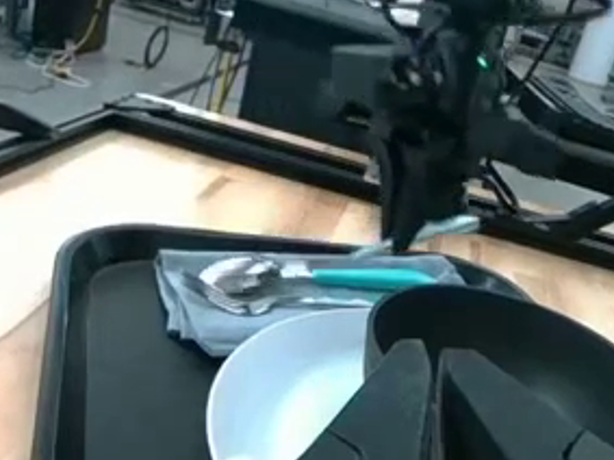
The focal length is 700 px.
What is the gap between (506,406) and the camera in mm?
78

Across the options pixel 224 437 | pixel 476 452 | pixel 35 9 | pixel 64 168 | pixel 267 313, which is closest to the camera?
pixel 476 452

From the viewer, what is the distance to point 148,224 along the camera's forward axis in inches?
20.95

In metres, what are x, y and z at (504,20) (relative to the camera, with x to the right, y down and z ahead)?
(0.116, -0.123, 0.405)

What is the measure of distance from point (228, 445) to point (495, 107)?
0.832ft

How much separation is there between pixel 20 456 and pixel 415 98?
0.290 metres

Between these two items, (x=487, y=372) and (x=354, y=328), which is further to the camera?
(x=354, y=328)

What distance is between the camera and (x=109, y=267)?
497 mm

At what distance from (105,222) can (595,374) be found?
37.7 cm

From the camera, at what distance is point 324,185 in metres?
0.753

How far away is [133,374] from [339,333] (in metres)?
0.123

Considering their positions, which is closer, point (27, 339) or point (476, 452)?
point (476, 452)

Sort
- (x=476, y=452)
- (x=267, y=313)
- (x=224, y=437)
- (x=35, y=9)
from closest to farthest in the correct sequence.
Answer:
(x=476, y=452) → (x=224, y=437) → (x=267, y=313) → (x=35, y=9)

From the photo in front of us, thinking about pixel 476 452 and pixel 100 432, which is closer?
pixel 476 452

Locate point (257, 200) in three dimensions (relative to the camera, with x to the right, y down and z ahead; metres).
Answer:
(-0.045, -0.027, 0.675)

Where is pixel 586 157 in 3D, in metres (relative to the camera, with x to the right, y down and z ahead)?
(0.364, -0.094, 0.884)

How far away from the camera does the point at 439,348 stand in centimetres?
37.6

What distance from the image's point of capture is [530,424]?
0.073m

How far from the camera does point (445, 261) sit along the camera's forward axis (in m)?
0.581

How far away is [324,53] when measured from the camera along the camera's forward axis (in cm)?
108.6

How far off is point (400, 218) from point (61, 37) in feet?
12.290

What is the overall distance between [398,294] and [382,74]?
14.8 centimetres

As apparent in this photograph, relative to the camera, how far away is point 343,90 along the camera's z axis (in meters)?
0.459
